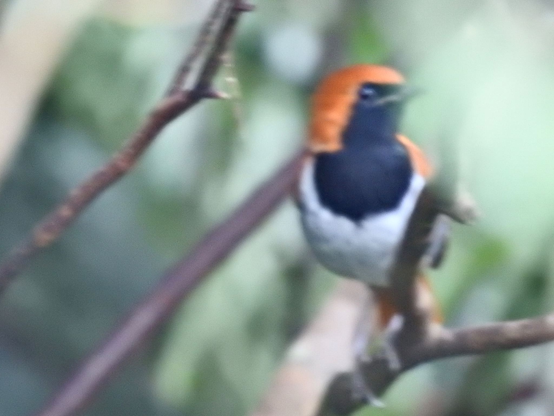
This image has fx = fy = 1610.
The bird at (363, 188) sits 547 millimetres from the camera.
